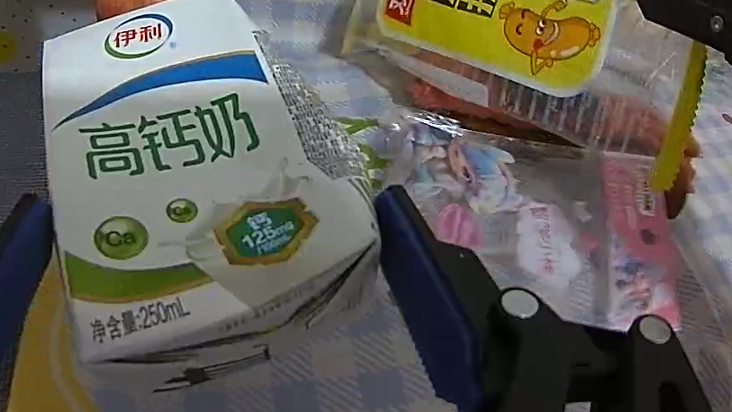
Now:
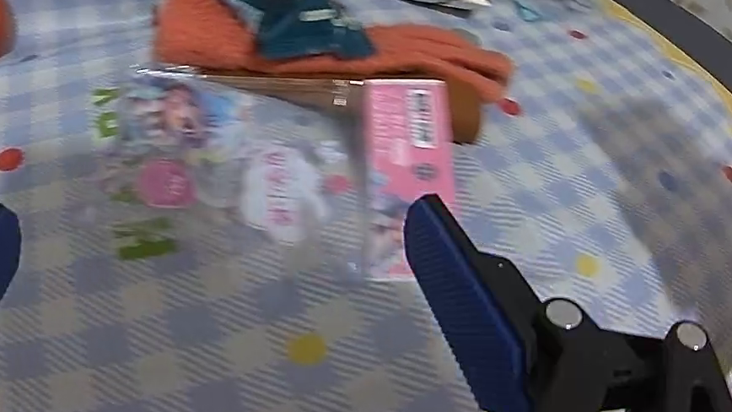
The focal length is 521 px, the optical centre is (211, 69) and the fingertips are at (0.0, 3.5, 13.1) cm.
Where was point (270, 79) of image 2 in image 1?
[512, 135]
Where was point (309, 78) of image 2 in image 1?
[546, 139]
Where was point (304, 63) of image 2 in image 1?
[546, 123]
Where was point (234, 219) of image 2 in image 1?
[506, 265]
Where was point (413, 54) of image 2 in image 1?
[635, 127]
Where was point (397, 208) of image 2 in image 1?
[632, 265]
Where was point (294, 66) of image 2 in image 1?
[538, 124]
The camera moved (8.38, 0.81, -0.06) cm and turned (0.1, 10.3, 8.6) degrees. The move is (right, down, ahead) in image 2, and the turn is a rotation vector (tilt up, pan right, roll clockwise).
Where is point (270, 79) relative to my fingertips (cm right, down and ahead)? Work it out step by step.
Match in image 1: (512, 135)
Lens distortion: too large to triangulate
Estimated depth ≈ 24.9 cm
Right of the camera = (x - centre x) · depth / focal length = (270 - 211) · 24.9 / 521 = 2.8 cm
Down from the camera = (y - centre y) · depth / focal length = (79 - 69) · 24.9 / 521 = 0.5 cm
From the fingertips = (right, down, depth) - fingertips = (2.8, 0.5, 24.9) - (0.0, 3.5, 13.1) = (2.8, -3.0, 11.8) cm
Between the fingers? no
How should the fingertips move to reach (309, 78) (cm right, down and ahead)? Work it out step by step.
Match in image 1: (546, 139)
Lens distortion: too large to triangulate
Estimated depth ≈ 24.2 cm
Right of the camera = (x - centre x) · depth / focal length = (309 - 211) · 24.2 / 521 = 4.6 cm
Down from the camera = (y - centre y) · depth / focal length = (78 - 69) · 24.2 / 521 = 0.4 cm
From the fingertips = (right, down, depth) - fingertips = (4.6, 0.4, 24.2) - (0.0, 3.5, 13.1) = (4.6, -3.1, 11.1) cm
Between the fingers? no
